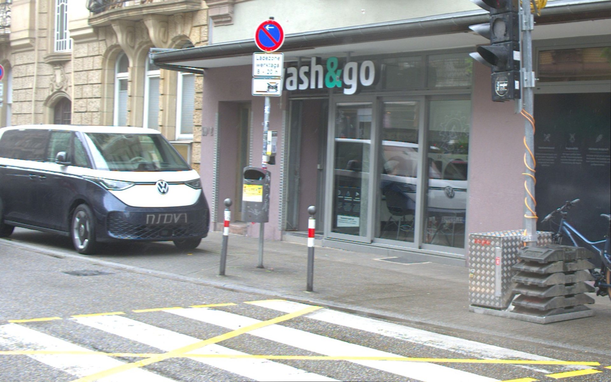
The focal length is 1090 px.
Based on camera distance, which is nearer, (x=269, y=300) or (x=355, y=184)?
(x=269, y=300)

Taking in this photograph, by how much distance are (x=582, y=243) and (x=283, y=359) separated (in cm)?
386

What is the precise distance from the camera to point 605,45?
1283 centimetres

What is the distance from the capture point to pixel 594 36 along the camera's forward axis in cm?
1265

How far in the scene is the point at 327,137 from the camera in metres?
18.5

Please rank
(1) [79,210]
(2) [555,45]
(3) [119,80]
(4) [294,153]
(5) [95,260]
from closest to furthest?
(2) [555,45]
(5) [95,260]
(1) [79,210]
(4) [294,153]
(3) [119,80]

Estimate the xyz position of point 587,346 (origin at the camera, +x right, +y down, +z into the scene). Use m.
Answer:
(2.43, 1.35, 9.33)

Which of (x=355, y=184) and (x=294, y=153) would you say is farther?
(x=355, y=184)

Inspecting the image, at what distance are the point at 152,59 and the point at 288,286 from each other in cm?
1144

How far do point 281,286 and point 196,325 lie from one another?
3048 mm

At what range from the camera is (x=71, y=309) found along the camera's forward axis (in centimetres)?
1075

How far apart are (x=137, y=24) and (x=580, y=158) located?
40.1 ft

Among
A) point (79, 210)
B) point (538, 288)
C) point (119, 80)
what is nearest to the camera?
point (538, 288)

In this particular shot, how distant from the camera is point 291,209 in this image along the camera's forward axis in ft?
59.8

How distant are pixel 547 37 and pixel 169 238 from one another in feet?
20.5

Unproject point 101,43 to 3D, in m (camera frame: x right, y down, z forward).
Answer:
(-4.56, -3.23, 24.63)

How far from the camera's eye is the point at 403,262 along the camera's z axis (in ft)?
50.4

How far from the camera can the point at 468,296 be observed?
12.3 m

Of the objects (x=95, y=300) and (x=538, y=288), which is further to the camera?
(x=95, y=300)

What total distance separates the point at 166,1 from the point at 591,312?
13736 millimetres

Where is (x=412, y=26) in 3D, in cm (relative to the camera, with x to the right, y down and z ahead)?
(139, -202, 1383)

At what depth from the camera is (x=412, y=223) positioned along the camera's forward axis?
18.8 meters

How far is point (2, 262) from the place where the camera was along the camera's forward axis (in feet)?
48.6
